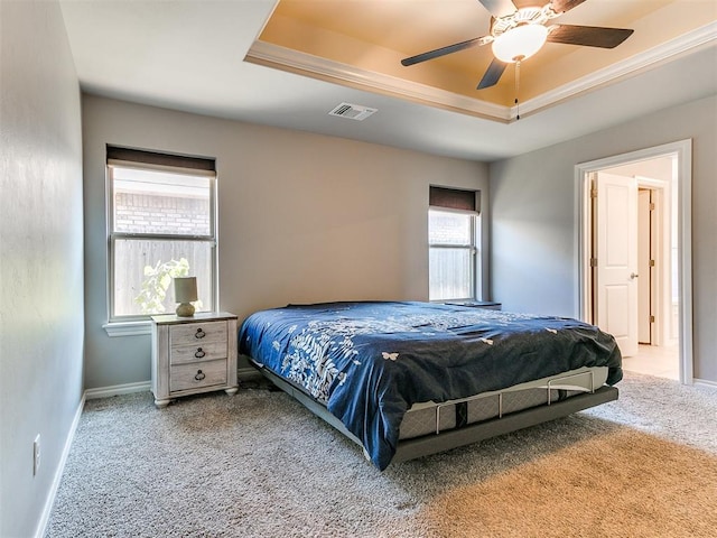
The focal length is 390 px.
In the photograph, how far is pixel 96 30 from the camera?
2.32 m

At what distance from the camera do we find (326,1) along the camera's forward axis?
2.65 meters

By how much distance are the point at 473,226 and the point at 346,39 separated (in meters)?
3.15

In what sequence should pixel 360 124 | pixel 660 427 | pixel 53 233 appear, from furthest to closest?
1. pixel 360 124
2. pixel 660 427
3. pixel 53 233

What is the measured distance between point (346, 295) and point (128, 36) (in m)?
2.83

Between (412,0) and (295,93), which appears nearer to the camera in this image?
(412,0)

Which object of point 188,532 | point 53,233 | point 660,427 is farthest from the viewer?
point 660,427

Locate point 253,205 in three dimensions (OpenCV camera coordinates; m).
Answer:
(-1.01, -0.61, 3.76)

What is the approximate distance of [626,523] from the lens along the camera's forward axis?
1563 mm

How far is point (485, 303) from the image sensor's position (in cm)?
495

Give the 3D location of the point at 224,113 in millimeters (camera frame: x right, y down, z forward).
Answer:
(-1211, -1404, 3541)

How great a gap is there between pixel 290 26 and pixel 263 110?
87cm

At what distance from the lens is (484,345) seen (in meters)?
2.08

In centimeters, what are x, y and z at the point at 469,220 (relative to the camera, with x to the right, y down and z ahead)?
(153, -67, 537)

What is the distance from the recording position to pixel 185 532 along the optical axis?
152cm

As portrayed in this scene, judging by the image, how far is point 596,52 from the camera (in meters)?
3.12

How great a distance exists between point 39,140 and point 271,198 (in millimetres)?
2269

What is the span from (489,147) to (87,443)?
4607 mm

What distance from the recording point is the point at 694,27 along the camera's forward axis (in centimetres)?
259

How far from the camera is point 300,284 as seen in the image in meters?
3.98

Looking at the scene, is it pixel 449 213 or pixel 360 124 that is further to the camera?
pixel 449 213

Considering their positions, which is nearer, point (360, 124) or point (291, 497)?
point (291, 497)

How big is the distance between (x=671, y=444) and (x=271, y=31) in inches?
141
